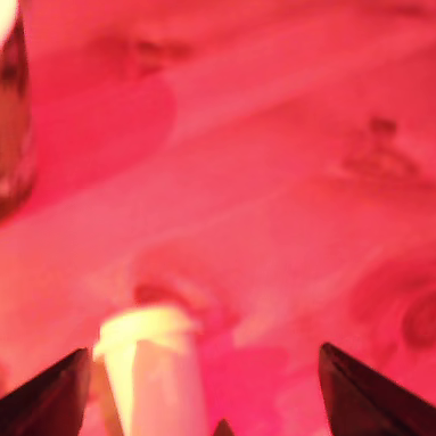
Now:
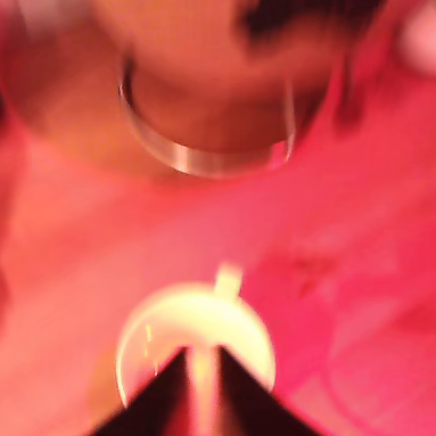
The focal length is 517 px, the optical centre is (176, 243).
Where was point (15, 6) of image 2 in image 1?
out of view
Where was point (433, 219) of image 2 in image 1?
[317, 21]
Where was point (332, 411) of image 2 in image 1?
[159, 206]
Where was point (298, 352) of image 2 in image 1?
[122, 139]
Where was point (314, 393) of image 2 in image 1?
[136, 184]
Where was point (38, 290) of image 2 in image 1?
out of view
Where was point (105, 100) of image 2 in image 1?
out of view
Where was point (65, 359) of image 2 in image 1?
out of view
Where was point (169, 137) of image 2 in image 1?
out of view
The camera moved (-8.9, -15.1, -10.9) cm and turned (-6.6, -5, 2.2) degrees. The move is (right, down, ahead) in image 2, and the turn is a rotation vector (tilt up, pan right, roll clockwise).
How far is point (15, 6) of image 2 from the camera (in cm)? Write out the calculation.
Match in image 1: out of view, so can't triangulate
Depth ~ 44.9 cm
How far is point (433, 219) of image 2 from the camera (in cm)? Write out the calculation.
Match in image 1: (317, 21)
Lens distortion: small
Corrected for the turn = (317, 21) rotated by (6.6, 5, -2.2) degrees = (366, -68)
Parallax in y = -68 - 219 = -287 px
Pixels from centre = -68 - 243 = -311 px
Depth = (focal length * move down - pixels from centre * move ahead) / parallax = (517 * (-15.1) - (-311) * (-10.9)) / (-287) = (-7806.7 - 3389.9) / (-287) = -11196.6 / (-287) = 39.0 cm
